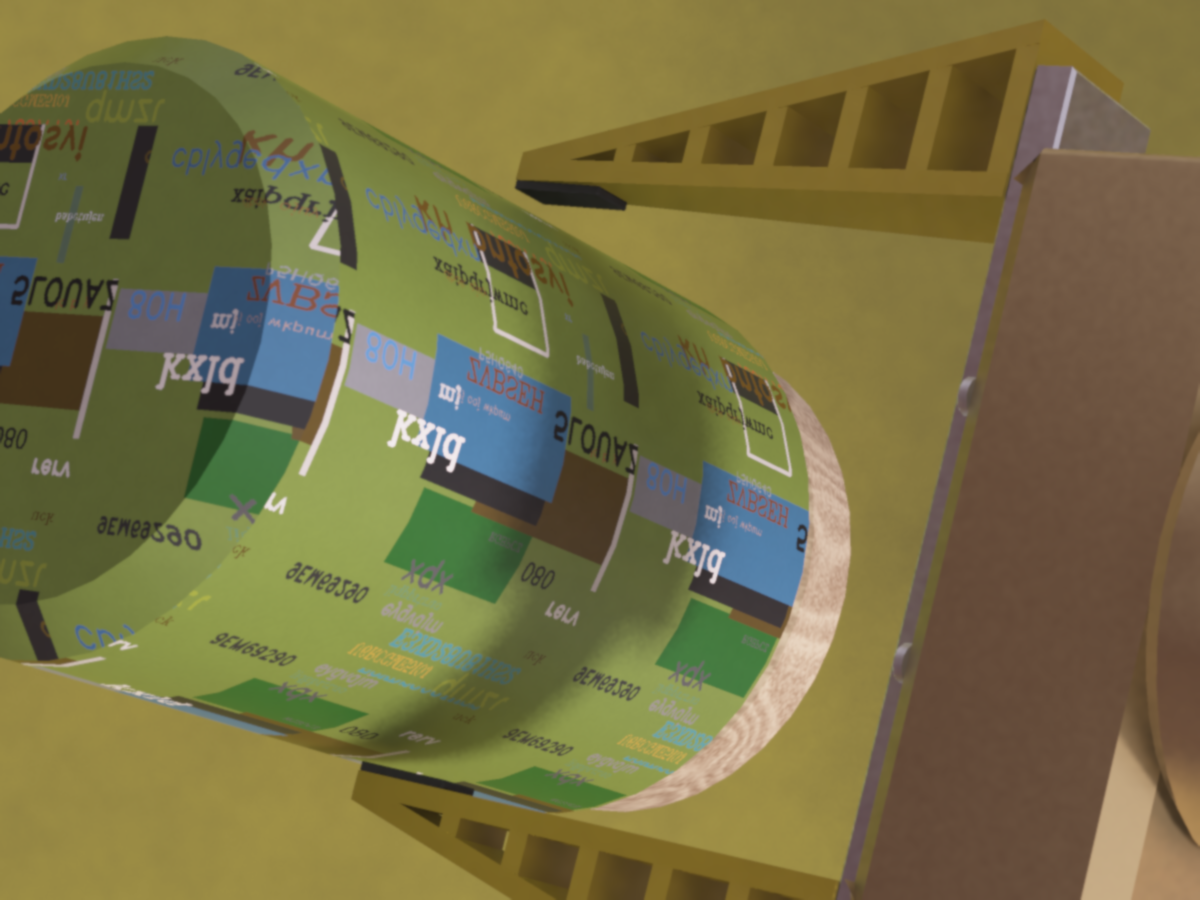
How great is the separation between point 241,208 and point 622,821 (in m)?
1.25

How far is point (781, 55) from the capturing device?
5.738 ft

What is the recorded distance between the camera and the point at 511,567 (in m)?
0.42

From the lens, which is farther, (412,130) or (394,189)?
(412,130)

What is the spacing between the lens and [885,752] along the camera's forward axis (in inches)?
14.94

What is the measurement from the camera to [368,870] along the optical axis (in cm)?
160.0

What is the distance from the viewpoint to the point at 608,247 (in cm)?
171.0

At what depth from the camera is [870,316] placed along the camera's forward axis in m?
1.70

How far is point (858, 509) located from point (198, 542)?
1300 mm

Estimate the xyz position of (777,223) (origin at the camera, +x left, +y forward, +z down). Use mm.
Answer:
(-99, 1717, -126)

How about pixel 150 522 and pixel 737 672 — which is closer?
pixel 150 522

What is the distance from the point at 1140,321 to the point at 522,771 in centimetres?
13.5

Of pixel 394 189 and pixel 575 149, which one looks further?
pixel 575 149

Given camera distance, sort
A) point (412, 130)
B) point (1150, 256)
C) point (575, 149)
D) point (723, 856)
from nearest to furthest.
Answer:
point (1150, 256), point (723, 856), point (575, 149), point (412, 130)

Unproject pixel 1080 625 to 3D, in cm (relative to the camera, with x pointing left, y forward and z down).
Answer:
(-5.6, 35.7, 2.0)

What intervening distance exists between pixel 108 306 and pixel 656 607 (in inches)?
3.68

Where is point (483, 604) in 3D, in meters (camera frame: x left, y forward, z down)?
(0.016, 0.416, 0.021)

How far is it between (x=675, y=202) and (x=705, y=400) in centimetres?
3.1

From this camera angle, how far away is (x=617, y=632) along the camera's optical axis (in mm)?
438

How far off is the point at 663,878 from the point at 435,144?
4.441 feet

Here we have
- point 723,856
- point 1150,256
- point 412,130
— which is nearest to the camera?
point 1150,256

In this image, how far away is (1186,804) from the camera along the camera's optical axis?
13.68 inches

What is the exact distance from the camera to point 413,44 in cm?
174.6
